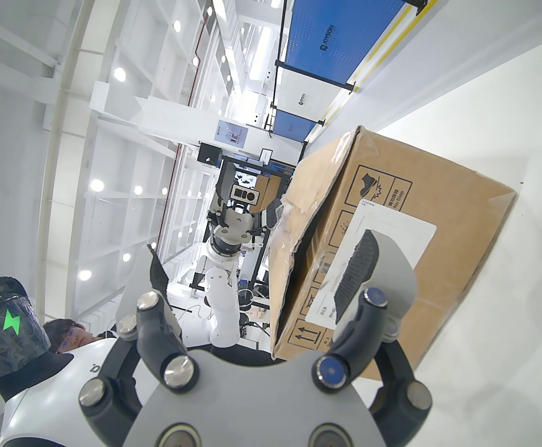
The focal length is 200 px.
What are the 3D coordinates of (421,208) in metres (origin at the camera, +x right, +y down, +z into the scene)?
(0.131, -0.012, 0.167)

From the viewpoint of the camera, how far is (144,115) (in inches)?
142.36

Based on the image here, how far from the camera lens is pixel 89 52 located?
9.277 ft

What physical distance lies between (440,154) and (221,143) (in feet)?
13.220

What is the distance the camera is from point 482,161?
0.197 m

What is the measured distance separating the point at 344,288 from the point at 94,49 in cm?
468.8

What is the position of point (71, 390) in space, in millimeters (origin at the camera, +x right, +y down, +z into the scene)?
(-353, 303, 335)

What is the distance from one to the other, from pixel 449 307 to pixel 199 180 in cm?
640.7

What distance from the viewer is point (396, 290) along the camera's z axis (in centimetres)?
7.2

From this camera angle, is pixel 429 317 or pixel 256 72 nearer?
pixel 429 317

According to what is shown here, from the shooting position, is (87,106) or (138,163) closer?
(87,106)

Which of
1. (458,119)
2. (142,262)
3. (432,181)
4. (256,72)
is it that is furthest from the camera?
(256,72)

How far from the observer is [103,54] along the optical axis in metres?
2.860

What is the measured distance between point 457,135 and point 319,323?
28.8cm

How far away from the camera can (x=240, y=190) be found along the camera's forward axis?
44.7 centimetres

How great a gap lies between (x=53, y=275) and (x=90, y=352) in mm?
4289

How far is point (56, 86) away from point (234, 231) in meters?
4.303

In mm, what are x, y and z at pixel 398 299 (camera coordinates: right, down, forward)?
(47, 27, 71)

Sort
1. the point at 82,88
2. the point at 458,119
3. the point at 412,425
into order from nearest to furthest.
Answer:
the point at 412,425 < the point at 458,119 < the point at 82,88

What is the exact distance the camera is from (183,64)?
4.483 m

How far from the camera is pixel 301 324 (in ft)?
0.656

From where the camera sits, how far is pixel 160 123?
3.679m

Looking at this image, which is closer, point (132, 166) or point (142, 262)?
point (142, 262)
